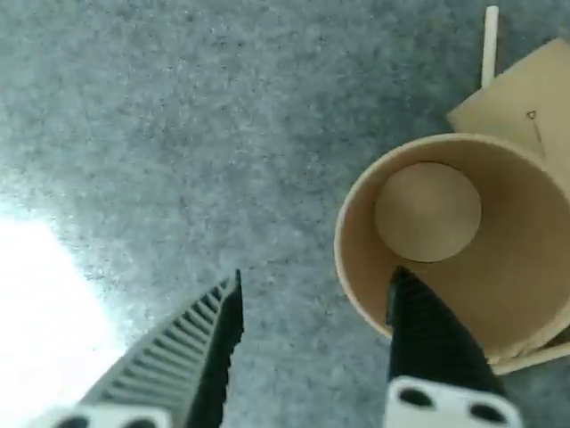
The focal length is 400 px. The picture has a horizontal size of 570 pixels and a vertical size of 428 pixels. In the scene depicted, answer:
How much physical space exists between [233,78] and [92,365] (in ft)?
0.620

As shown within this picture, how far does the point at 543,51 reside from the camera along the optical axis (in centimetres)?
17.7

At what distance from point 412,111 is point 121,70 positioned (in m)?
0.146

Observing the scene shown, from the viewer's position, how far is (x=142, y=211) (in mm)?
213

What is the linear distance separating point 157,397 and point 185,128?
150 mm

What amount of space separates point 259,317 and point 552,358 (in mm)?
144

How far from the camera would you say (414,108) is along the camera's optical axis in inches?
7.67

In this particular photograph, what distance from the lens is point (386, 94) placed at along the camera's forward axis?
19.4 cm

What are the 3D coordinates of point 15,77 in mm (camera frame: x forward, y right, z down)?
(220, -142, -71)

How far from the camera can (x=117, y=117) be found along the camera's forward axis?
21.0 centimetres

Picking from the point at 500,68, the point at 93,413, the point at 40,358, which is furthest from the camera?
the point at 40,358

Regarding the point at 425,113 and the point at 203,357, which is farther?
the point at 425,113

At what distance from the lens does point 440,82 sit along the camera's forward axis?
19.1 cm

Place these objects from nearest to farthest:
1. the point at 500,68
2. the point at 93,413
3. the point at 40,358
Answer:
the point at 93,413 < the point at 500,68 < the point at 40,358

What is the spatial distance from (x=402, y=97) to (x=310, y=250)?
0.087 metres

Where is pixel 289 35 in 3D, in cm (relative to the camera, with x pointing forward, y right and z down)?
(19.2, 0.5, -8.2)

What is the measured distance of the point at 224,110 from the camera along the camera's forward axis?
7.95 inches

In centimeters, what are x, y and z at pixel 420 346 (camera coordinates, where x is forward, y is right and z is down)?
(8.9, 3.2, 3.0)

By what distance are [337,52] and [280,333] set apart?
5.66 inches

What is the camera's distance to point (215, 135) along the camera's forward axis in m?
0.204

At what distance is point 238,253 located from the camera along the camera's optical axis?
0.694 ft

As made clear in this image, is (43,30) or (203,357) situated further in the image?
(43,30)
